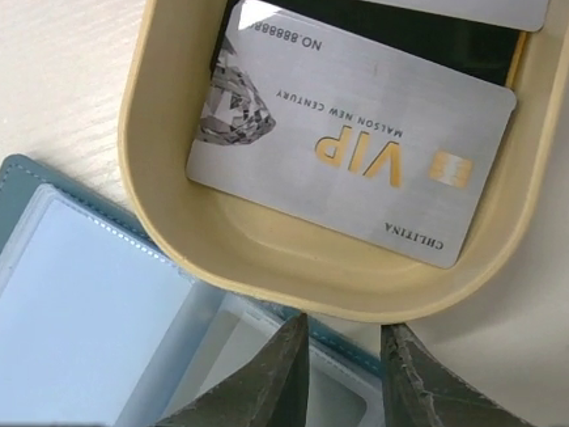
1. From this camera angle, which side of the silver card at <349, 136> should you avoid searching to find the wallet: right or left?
right
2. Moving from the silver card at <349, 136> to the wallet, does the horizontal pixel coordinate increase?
no
